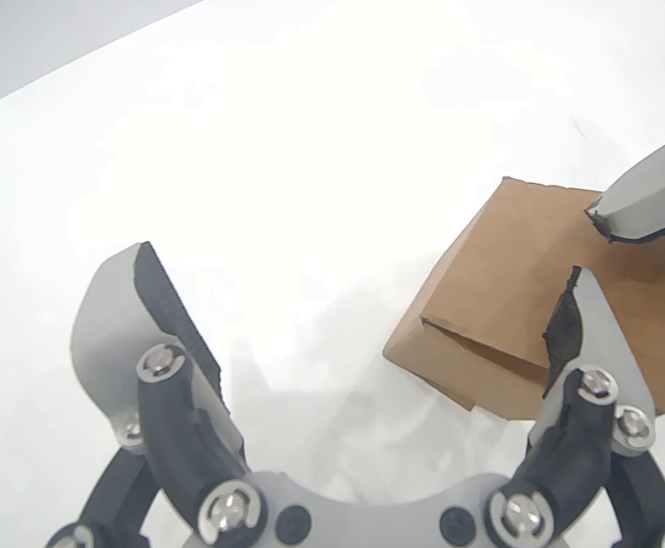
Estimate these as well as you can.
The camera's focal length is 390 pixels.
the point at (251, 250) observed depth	22.9 centimetres
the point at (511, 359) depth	11.6 centimetres
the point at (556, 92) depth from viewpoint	31.1 centimetres
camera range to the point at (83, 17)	114.6 centimetres
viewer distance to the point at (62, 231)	22.2 centimetres
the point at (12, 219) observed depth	22.2 centimetres
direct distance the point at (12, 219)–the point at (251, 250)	13.1 centimetres
